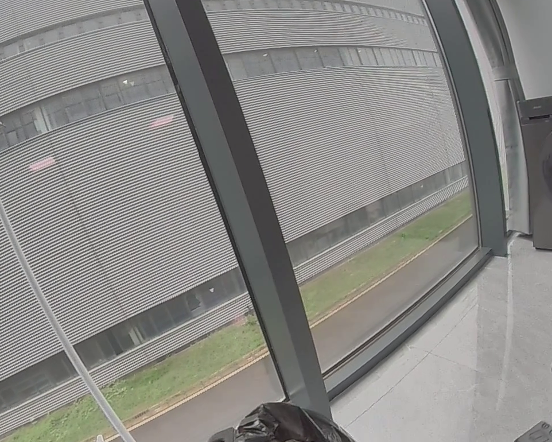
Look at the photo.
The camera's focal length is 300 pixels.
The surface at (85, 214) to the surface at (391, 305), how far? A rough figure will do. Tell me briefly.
approx 113 cm
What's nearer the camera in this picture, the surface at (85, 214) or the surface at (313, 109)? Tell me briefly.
The surface at (85, 214) is closer to the camera.
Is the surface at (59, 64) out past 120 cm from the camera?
No.
